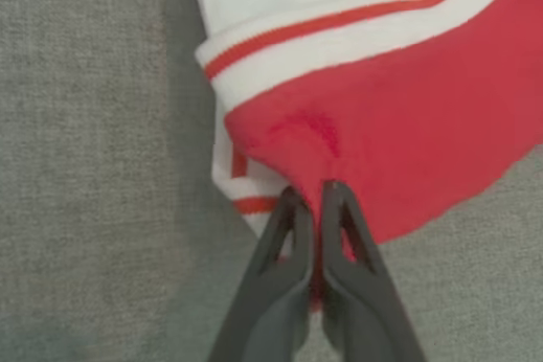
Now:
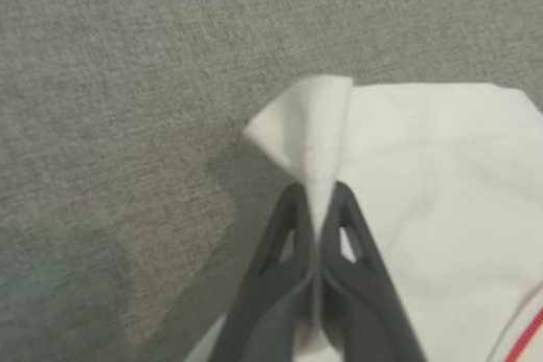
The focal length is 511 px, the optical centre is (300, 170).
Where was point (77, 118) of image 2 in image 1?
out of view
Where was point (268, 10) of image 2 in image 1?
out of view
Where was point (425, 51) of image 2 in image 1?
out of view
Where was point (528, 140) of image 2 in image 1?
out of view
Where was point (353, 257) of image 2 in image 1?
on the gripper
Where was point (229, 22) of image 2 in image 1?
out of view
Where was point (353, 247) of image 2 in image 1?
on the gripper
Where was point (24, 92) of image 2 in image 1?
out of view
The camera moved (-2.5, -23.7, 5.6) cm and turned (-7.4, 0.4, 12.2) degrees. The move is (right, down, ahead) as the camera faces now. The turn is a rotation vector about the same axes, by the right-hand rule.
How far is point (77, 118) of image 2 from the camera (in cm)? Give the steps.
Match in image 1: out of view, so can't triangulate
Estimated depth: about 11.9 cm
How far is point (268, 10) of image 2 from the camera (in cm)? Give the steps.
Match in image 1: out of view, so can't triangulate
Estimated depth: about 14.6 cm
